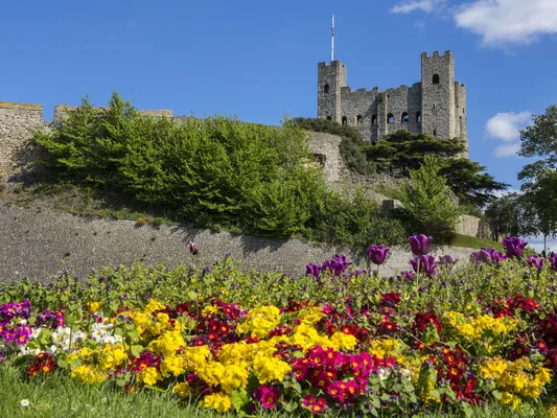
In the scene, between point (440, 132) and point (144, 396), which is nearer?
point (144, 396)

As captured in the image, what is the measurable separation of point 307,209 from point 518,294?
1266cm

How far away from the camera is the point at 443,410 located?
3513 millimetres

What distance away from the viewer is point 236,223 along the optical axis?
694 inches

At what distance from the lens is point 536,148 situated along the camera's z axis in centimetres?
2802

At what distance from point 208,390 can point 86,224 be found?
14517 millimetres

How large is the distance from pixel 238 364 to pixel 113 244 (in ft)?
45.7

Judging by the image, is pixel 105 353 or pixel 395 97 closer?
pixel 105 353

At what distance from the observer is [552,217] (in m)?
25.5

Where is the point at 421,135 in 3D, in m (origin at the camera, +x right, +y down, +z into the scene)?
(9.35, -4.81, 36.03)

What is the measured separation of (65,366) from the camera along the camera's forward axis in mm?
3688

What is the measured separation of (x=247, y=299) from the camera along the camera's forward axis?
5741mm

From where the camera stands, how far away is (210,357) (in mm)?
3645

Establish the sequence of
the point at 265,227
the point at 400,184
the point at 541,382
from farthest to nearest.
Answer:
the point at 400,184
the point at 265,227
the point at 541,382

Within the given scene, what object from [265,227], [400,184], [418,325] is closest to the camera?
[418,325]

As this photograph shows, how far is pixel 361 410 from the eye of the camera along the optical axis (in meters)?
3.25

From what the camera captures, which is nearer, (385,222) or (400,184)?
(385,222)

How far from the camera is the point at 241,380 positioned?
3354 mm

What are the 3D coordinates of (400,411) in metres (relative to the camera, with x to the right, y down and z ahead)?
(0.76, 1.26, 3.44)

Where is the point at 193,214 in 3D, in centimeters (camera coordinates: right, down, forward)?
(-269, 18, 1766)

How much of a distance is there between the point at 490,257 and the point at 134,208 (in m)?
13.1

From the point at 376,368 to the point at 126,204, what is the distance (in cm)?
1612

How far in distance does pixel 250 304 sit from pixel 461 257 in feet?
48.1
